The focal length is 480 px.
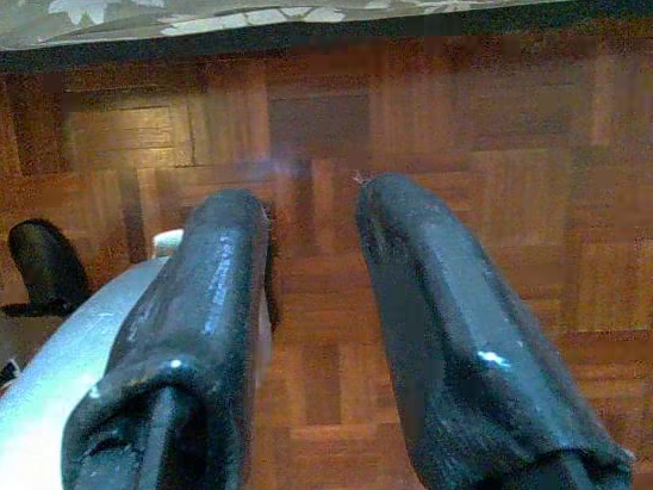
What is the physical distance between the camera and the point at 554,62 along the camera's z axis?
646 mm

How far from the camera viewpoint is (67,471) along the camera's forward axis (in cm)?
6.2

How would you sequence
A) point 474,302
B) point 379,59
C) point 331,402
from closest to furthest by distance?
point 474,302
point 379,59
point 331,402

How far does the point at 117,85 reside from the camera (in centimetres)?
62.5

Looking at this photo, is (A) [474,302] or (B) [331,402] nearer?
(A) [474,302]

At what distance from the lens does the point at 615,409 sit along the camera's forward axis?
0.769 metres

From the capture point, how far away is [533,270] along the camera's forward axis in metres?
0.715

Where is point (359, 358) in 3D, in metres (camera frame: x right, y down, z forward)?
(0.048, 0.172, 0.727)

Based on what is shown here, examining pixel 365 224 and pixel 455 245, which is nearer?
pixel 455 245

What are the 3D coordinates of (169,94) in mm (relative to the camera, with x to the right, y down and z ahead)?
(-213, -203, 631)

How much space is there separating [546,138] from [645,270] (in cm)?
25.0

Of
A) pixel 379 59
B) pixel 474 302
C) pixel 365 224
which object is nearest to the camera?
pixel 474 302

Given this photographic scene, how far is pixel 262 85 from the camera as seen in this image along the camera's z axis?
63.4 centimetres

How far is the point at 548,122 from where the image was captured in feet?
2.179

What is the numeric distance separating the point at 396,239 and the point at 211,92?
61.6 centimetres

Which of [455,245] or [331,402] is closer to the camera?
[455,245]

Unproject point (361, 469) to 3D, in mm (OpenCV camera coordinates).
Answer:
(55, 364, 777)

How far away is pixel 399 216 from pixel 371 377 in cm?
69.1

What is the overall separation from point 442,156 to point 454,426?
642 mm

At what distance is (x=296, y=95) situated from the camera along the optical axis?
0.639 metres

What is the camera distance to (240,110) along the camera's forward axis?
0.640m

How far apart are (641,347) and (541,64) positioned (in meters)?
0.454

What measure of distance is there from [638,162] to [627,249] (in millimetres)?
126
